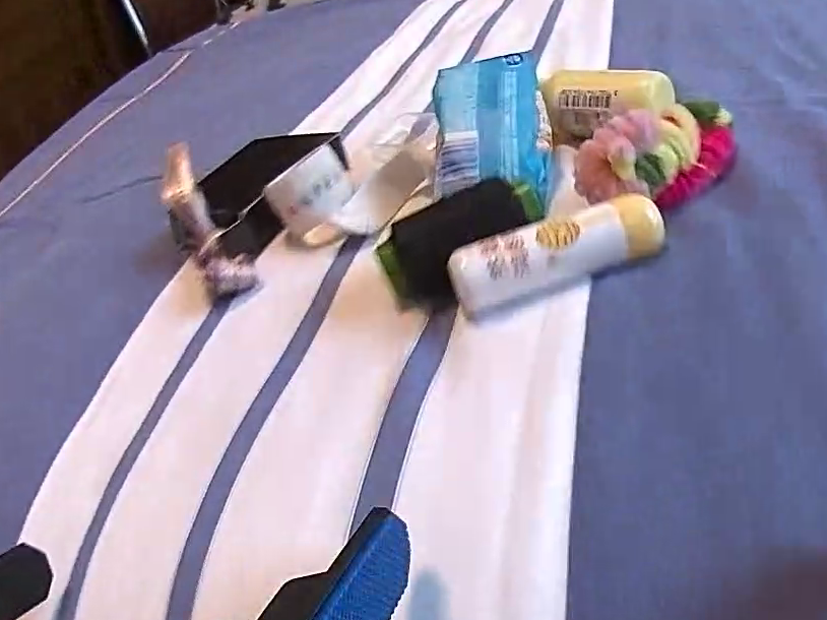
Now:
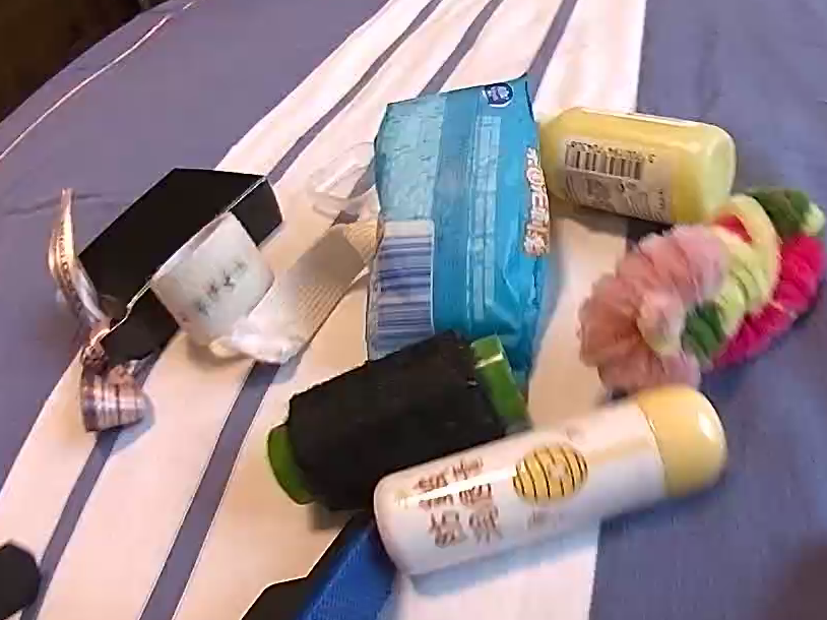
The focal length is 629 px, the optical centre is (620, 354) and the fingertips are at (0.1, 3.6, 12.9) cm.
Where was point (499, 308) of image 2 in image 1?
[522, 175]
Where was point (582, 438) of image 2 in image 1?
[576, 215]
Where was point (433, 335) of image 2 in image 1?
[484, 180]
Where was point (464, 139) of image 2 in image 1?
[494, 85]
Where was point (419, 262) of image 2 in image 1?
[469, 154]
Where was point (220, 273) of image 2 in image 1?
[322, 178]
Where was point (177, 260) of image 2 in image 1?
[288, 172]
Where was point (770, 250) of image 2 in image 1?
[693, 132]
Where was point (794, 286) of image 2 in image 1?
[712, 154]
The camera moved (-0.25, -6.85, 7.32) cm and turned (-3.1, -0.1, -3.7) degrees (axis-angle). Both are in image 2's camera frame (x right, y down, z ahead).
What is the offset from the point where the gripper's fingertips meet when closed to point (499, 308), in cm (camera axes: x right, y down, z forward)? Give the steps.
Same point in image 1: (522, 175)
Lens distortion: small
With the camera's turn undone = (522, 175) rotated by (3.1, 0.1, 3.7) degrees = (534, 132)
Shift in y = 132 - 308 = -176 px
Pixels from centre = 132 - 354 = -222 px
Depth = (focal length * move down - pixels from centre * move ahead) / shift = (629 * (-6.85) - (-222) * 7.32) / (-176) = (-4308.65 - (-1625.04)) / (-176) = -2683.61 / (-176) = 15.2 cm
Right of the camera = (x - centre x) * depth / focal length = (499 - 620) * 15.2 / 629 = -2.9 cm
Down from the camera = (y - centre y) * depth / focal length = (308 - 354) * 15.2 / 629 = -1.1 cm
Offset = (right, down, depth) - fingertips = (-2.9, -1.1, 15.2) - (0.1, 3.6, 12.9) = (-3.0, -4.7, 2.3) cm
Between the fingers? no
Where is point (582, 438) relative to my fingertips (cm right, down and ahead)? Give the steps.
Same point in image 1: (576, 215)
Lens distortion: small
With the camera's turn undone = (576, 215) rotated by (3.1, 0.1, 3.7) degrees = (587, 176)
Shift in y = 176 - 438 = -262 px
Pixels from centre = 176 - 354 = -178 px
Depth = (focal length * move down - pixels from centre * move ahead) / shift = (629 * (-6.85) - (-178) * 7.32) / (-262) = (-4308.65 - (-1302.96)) / (-262) = -3005.69 / (-262) = 11.5 cm
Right of the camera = (x - centre x) * depth / focal length = (582 - 620) * 11.5 / 629 = -0.7 cm
Down from the camera = (y - centre y) * depth / focal length = (438 - 354) * 11.5 / 629 = 1.5 cm
Offset = (right, down, depth) - fingertips = (-0.7, 1.5, 11.5) - (0.1, 3.6, 12.9) = (-0.8, -2.1, -1.4) cm
Between the fingers? no
